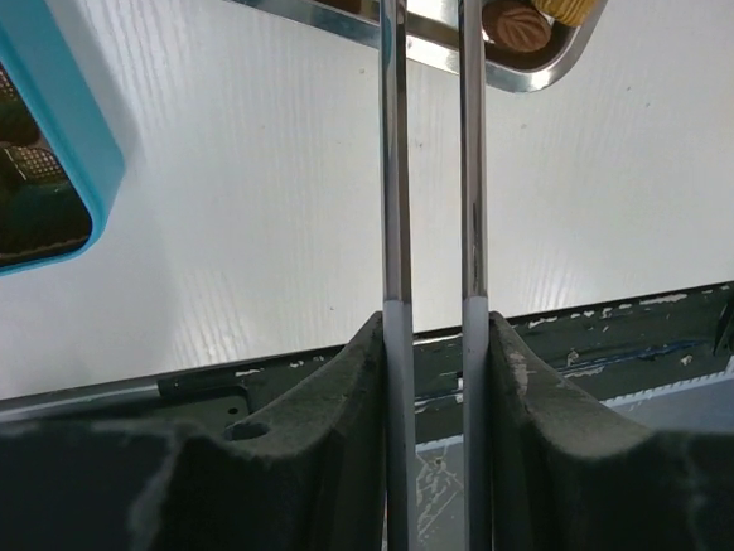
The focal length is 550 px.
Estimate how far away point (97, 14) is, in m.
0.231
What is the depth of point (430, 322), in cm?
39.1
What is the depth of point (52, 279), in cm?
28.8
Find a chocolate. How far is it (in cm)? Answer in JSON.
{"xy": [516, 27], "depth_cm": 27.4}
